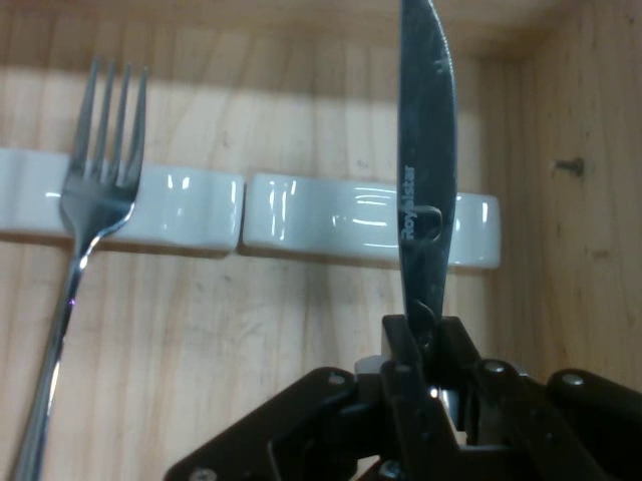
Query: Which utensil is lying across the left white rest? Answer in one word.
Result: Fork
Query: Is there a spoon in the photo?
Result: No, there is no spoon in the photo.
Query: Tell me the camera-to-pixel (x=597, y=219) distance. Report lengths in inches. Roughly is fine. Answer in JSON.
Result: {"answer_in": 9}
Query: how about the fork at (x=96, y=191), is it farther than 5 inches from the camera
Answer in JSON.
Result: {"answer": true}
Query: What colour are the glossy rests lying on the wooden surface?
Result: The glossy rests are white.
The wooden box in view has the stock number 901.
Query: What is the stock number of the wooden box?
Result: Stock number 901
